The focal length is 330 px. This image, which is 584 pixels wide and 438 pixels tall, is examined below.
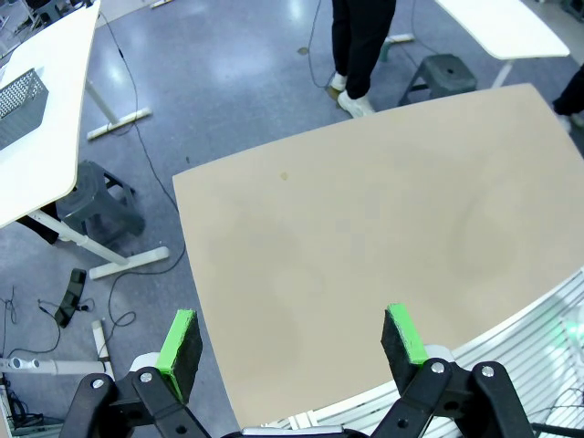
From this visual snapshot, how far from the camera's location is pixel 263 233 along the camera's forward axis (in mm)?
715

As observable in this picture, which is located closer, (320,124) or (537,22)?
(537,22)

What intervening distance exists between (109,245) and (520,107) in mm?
2021

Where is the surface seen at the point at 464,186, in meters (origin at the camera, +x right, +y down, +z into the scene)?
(0.422, -0.092, 0.732)

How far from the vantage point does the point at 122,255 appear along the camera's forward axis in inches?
65.37

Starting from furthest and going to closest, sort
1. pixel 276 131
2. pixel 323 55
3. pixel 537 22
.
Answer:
pixel 323 55 → pixel 276 131 → pixel 537 22

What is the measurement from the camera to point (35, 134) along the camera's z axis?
2.896 ft

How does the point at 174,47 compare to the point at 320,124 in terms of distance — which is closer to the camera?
the point at 320,124

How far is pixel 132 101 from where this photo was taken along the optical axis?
6.748 feet

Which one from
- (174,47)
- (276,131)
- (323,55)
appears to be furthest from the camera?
(174,47)

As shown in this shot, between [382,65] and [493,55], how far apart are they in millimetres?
1225

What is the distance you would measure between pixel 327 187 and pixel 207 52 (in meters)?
1.992

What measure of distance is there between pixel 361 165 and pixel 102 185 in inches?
49.06

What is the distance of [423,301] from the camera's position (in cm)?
64.5

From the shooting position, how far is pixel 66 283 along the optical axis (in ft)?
5.288

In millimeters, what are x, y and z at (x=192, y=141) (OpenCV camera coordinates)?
(-591, -495, 1891)

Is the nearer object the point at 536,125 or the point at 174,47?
the point at 536,125

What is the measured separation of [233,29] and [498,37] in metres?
1.984

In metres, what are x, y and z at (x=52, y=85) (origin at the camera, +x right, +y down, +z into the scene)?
(-0.933, -0.543, 0.969)

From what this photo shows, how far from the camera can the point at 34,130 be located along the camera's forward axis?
0.891 metres

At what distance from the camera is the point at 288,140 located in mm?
800

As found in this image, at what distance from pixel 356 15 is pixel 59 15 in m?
3.303

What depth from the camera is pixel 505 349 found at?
712mm
